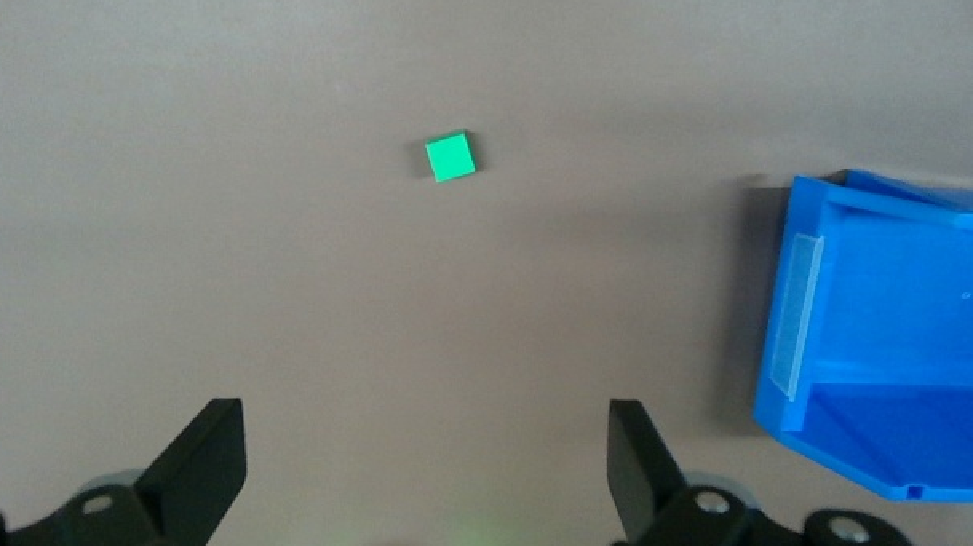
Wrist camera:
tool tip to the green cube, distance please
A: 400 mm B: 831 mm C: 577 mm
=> A
